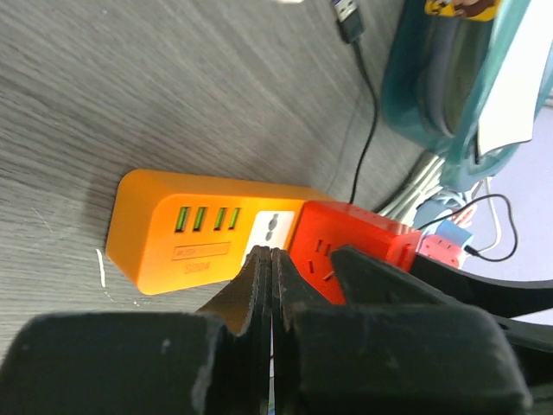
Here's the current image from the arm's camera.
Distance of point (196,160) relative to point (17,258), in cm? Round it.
approx. 9 cm

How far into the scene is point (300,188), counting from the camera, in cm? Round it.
approx. 25 cm

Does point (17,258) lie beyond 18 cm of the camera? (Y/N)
N

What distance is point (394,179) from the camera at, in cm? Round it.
approx. 39 cm

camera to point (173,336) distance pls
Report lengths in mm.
approx. 32 mm

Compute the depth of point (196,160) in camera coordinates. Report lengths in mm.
approx. 177 mm

